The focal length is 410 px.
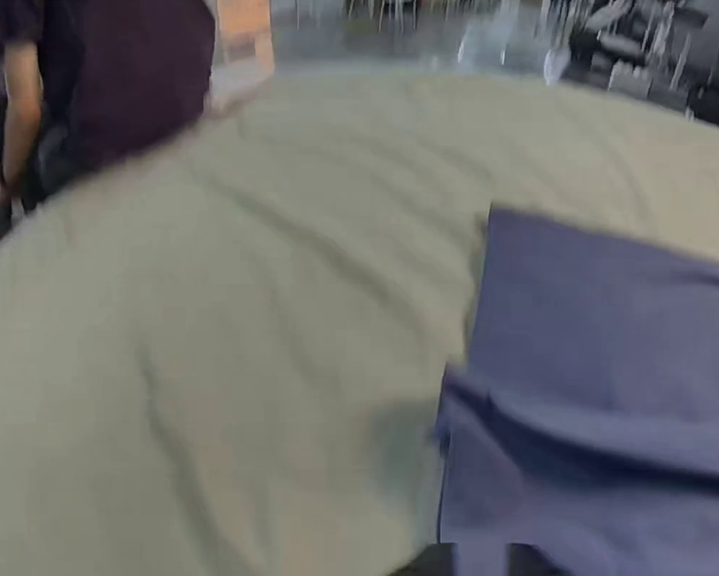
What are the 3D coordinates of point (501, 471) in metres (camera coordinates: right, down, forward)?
(0.069, 0.092, 0.181)

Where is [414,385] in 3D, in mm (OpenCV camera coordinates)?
(31, 57, 233)

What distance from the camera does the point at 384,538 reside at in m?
0.169

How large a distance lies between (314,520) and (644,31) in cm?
434.1

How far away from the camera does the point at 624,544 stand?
0.460 feet

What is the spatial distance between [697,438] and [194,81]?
0.895 m

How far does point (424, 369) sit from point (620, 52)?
385.8cm

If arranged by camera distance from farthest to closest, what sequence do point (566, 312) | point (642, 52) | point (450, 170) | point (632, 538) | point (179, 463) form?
1. point (642, 52)
2. point (450, 170)
3. point (566, 312)
4. point (179, 463)
5. point (632, 538)

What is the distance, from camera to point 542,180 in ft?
1.336

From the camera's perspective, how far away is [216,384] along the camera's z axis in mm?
255

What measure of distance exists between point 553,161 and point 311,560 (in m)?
0.471

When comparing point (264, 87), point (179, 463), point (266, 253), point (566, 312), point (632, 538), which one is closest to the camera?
point (632, 538)

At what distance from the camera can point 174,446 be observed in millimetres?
225

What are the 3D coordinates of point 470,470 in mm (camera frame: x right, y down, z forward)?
(53, 91, 185)

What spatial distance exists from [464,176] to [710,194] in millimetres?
342

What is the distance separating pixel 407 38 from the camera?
4.024m

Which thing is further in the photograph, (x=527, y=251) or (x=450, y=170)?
(x=450, y=170)

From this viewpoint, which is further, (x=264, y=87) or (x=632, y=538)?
(x=264, y=87)

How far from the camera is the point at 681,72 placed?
260.4 cm

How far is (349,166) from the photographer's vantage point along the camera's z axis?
457 millimetres

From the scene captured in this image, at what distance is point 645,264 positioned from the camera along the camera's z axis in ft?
0.962

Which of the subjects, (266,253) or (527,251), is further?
(266,253)

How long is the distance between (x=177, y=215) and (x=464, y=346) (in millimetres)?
348
